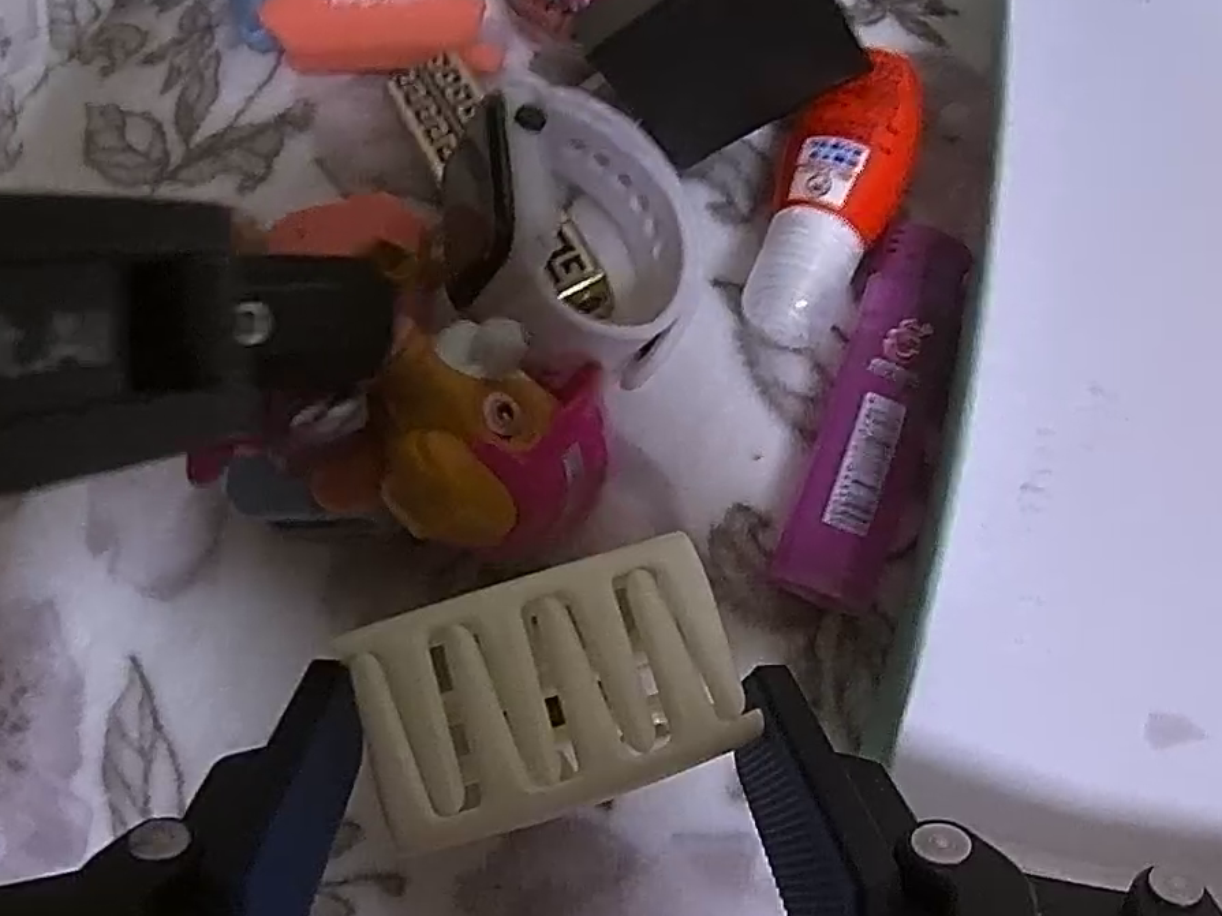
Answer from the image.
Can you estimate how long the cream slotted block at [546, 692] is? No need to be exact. about 50 mm
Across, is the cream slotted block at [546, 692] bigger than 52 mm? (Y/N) N
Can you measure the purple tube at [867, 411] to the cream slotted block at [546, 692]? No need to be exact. about 82 mm
